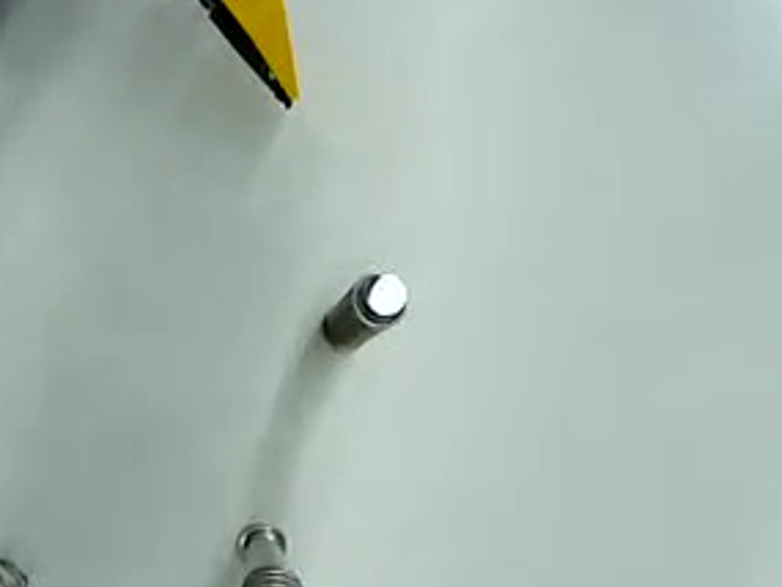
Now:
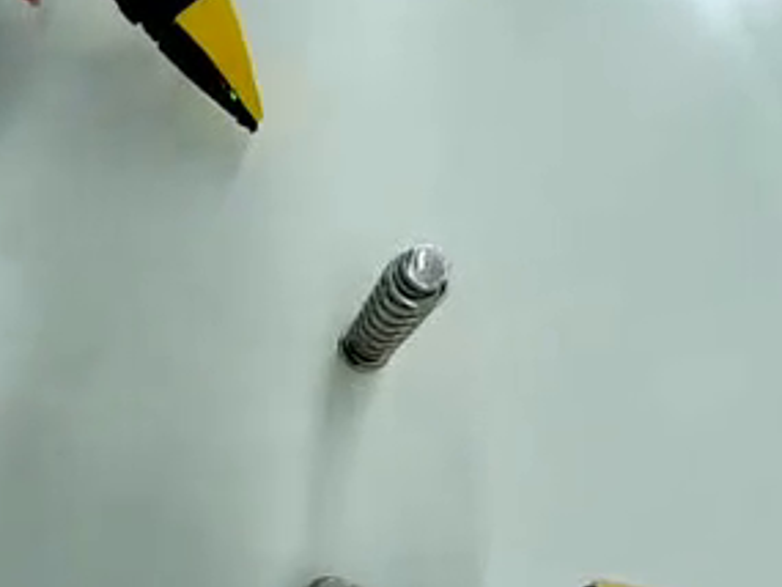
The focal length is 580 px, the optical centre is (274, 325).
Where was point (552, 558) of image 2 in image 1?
[472, 554]
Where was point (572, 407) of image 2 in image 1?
[529, 424]
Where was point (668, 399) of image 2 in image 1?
[629, 437]
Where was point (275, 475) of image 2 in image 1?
[245, 428]
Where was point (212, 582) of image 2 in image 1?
[175, 506]
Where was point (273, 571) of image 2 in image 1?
[230, 506]
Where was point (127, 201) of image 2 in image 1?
[164, 159]
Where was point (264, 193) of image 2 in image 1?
[290, 170]
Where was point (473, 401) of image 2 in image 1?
[435, 399]
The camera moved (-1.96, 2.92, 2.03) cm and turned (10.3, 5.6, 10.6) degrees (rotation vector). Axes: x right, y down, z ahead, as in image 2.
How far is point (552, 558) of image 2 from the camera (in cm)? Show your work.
Same point in image 1: (472, 554)
Lens distortion: too large to triangulate
Depth by eye ~ 16.7 cm
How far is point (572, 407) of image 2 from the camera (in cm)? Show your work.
Same point in image 1: (529, 424)
Lens distortion: too large to triangulate
Depth by eye ~ 18.8 cm
